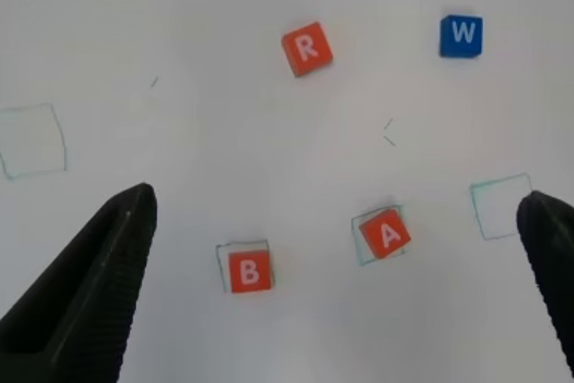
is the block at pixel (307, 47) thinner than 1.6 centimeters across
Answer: no
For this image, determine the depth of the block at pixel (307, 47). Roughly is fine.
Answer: approximately 36 centimeters
